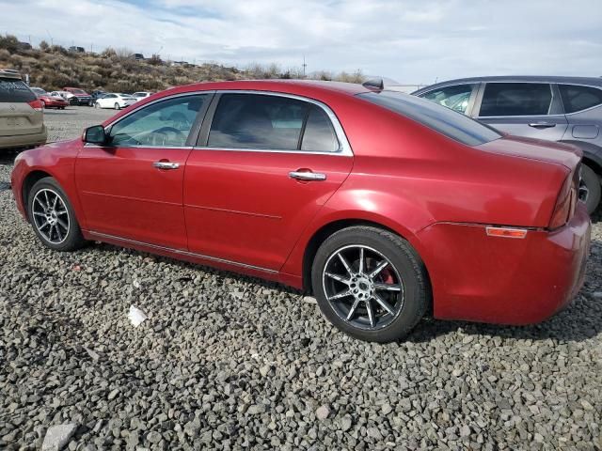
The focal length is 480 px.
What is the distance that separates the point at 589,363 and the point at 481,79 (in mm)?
4481

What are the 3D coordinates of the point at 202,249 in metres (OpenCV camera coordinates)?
(-0.75, 0.18, 3.66)

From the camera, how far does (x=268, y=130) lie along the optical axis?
3.37 m

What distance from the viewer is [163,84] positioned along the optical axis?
198 ft

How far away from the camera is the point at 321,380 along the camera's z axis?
273 centimetres

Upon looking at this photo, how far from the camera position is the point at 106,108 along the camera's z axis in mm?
39844

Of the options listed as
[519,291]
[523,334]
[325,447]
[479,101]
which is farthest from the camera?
[479,101]

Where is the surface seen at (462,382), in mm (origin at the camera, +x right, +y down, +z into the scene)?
(912, 891, 2697)

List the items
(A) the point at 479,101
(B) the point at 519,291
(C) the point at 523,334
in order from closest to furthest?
(B) the point at 519,291
(C) the point at 523,334
(A) the point at 479,101

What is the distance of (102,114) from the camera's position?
30.1 meters

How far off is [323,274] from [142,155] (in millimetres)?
1785

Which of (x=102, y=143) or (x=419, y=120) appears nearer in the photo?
(x=419, y=120)

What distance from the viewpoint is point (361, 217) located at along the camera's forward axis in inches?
115

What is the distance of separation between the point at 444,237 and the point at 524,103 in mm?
4181

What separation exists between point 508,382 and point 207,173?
2362 millimetres

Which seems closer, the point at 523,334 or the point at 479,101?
the point at 523,334

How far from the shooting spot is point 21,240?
193 inches

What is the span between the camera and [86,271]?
4148 mm

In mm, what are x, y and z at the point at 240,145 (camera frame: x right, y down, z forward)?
(-437, -580, 3438)

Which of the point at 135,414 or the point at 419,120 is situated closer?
the point at 135,414

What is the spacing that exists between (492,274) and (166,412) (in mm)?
1890

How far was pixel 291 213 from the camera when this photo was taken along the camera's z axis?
314 cm

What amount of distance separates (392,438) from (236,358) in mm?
1081
